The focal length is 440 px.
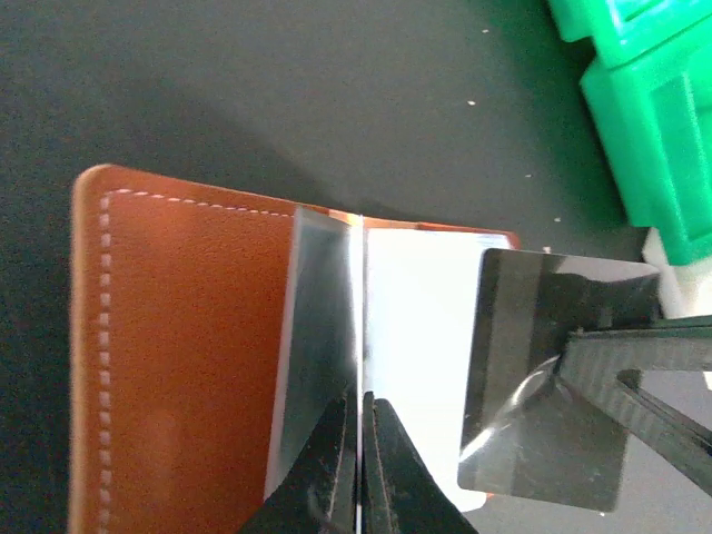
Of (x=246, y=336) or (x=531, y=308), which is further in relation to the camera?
(x=531, y=308)

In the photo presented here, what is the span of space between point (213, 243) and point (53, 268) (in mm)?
31

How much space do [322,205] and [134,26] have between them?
0.060 m

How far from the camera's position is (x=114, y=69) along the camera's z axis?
91mm

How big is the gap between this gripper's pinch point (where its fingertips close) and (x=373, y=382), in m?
0.033

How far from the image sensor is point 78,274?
0.280ft

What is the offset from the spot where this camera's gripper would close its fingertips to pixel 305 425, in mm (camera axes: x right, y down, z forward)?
(-12, 2, 2)

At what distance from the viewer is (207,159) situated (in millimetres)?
104

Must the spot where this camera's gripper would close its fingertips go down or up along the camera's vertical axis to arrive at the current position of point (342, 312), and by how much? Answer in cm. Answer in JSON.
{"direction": "up", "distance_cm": 2.2}

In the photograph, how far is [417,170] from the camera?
14.9 cm

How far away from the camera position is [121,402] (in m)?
0.089

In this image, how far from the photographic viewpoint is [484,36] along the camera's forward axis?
17.2 cm

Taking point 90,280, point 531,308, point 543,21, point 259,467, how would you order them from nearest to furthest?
1. point 90,280
2. point 259,467
3. point 531,308
4. point 543,21

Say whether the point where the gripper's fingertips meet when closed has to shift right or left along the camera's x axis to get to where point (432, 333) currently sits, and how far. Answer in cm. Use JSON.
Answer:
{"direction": "right", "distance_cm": 2.3}

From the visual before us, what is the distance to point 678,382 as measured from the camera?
1.074 ft

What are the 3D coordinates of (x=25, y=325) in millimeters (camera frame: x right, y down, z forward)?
(-63, 10, 82)

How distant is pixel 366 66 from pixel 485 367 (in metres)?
0.106

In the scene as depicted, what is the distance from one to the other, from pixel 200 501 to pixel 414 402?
2.67 inches

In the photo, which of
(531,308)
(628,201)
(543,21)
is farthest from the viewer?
(628,201)

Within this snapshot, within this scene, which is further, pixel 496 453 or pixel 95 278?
pixel 496 453

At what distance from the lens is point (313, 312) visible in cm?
9.9

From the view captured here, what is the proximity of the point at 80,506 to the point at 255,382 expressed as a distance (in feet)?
0.137

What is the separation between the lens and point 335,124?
0.417 feet

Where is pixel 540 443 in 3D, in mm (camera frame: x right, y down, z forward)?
(62, 58, 146)

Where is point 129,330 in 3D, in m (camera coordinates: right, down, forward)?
(-0.047, 0.013, 0.090)

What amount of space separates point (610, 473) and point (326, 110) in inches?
5.73

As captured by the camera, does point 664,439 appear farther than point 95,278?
Yes
